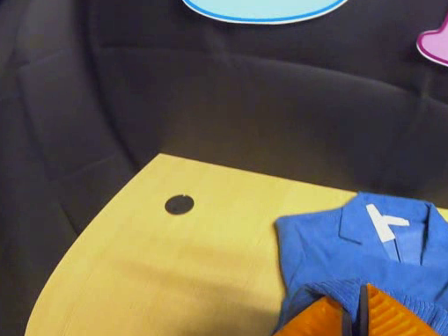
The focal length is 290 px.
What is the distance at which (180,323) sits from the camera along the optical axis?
31.5 cm

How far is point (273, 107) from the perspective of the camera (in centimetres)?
48.0

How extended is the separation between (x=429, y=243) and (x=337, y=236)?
0.569 feet

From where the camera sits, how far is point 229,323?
0.313 metres

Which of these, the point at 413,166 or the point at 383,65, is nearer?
the point at 383,65

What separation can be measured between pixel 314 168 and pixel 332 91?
0.187 metres

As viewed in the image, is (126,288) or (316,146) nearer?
(126,288)

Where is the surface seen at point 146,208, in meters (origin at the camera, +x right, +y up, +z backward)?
(-0.155, -0.080, -0.529)

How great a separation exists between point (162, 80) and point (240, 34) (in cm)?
19.1

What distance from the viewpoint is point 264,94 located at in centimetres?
47.1

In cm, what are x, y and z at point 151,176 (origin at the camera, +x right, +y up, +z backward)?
(-16.6, -2.0, -61.5)

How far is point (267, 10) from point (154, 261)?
452 millimetres

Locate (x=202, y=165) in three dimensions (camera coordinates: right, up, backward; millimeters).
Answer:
(-47, 8, -622)

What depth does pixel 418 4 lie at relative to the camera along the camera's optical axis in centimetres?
26.4

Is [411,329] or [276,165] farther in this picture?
[276,165]

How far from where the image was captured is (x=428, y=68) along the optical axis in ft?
1.032

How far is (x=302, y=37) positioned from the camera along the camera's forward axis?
0.378 m

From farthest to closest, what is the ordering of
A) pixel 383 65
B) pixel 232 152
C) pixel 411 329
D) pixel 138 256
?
pixel 232 152 > pixel 138 256 > pixel 383 65 > pixel 411 329

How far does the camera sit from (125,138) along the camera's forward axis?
696 millimetres

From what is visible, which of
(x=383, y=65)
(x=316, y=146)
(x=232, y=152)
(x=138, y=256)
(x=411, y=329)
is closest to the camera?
(x=411, y=329)

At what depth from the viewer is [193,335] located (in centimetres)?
30.0

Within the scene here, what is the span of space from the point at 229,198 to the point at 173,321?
0.906 feet

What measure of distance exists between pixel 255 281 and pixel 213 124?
34.0 centimetres
